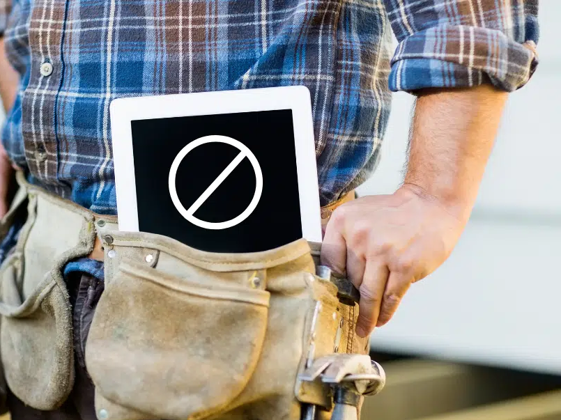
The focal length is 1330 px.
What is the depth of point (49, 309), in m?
1.40
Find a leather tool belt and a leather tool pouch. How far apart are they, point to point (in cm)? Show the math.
Leather tool belt: pixel (134, 330), depth ≈ 119.7 cm
Leather tool pouch: pixel (210, 334), depth ≈ 117.8 cm
Gap in the image plane ≈ 6.8 cm
Depth gap = 119.7 - 117.8 = 1.9 cm
Straight-line distance = √(gap in the image plane² + depth gap²) = √(6.8² + 1.9²) = 7.1 cm
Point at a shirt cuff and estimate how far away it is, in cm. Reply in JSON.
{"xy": [461, 60], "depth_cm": 118.2}
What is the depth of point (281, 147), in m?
1.24
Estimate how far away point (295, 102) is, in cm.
124.0
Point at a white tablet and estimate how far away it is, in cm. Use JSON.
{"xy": [219, 168], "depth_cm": 124.3}
